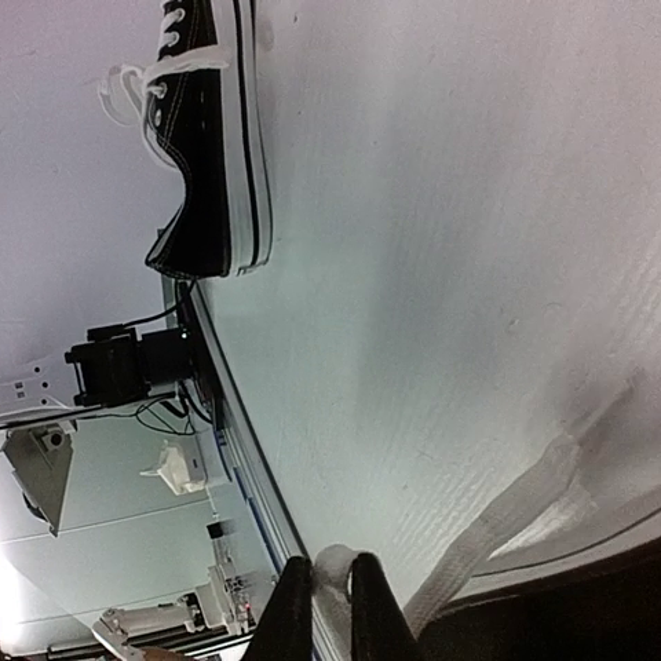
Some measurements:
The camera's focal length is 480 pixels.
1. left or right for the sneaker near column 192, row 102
left
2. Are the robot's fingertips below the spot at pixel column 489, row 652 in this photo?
no
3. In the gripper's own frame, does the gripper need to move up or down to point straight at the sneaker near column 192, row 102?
up
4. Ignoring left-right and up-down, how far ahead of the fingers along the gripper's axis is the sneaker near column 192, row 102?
~21.3 cm
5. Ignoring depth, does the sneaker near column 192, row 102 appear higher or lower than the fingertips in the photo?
higher
